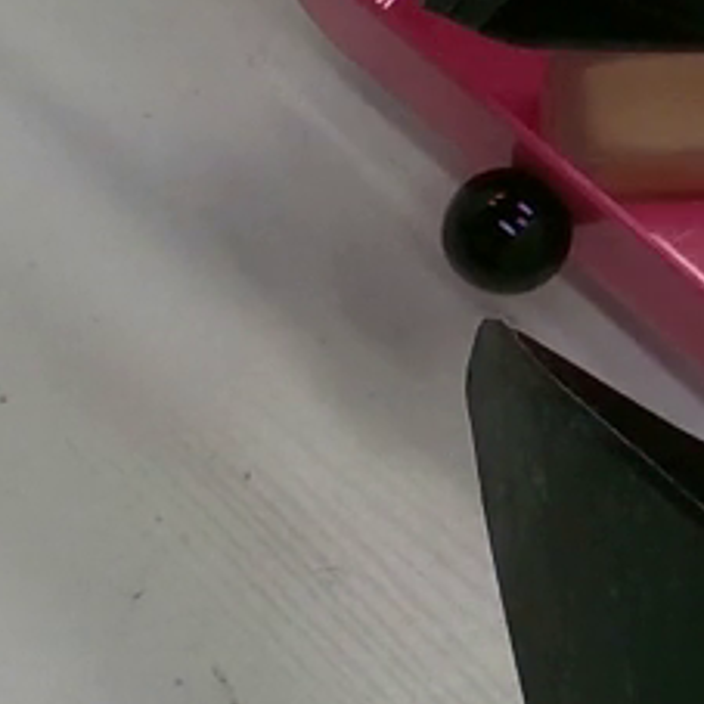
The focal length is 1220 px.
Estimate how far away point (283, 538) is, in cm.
32.8
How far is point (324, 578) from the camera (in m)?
0.323
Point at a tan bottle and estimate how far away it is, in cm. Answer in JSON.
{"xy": [655, 125], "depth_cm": 28.6}
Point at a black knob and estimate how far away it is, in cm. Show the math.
Location: (510, 234)
Edges: (462, 189), (552, 279)
Size in the image = √((552 - 462)² + (279 - 189)²) = 127 px
True size ≈ 3.1 cm
Depth = focal length · true size / size in the image = 1220 · 3.1 / 127 = 29.8 cm
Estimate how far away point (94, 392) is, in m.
0.346
